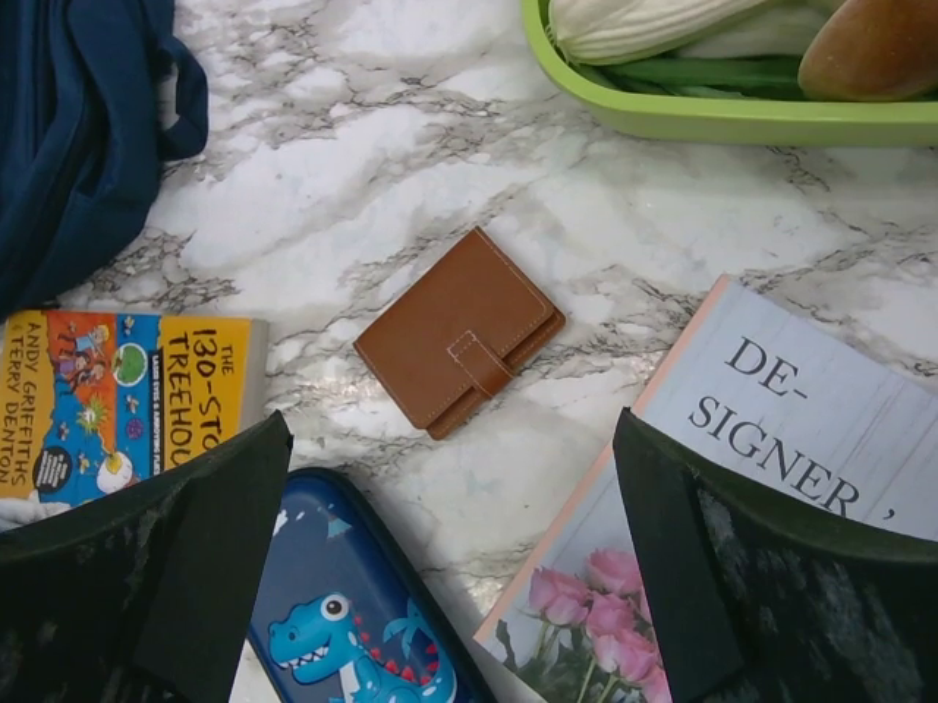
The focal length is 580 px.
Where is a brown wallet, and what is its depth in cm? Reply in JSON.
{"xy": [459, 331], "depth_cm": 32.9}
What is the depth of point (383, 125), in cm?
37.2
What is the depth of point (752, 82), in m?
0.285
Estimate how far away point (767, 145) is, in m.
0.316
